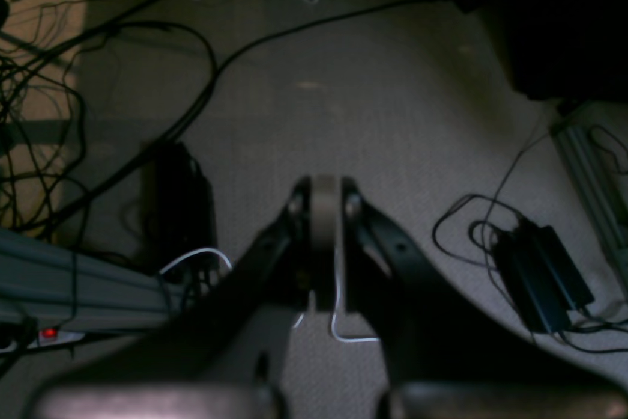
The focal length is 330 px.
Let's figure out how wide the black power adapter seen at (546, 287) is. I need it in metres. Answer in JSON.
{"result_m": 0.174}
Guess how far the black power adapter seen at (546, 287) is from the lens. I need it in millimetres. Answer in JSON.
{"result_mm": 784}
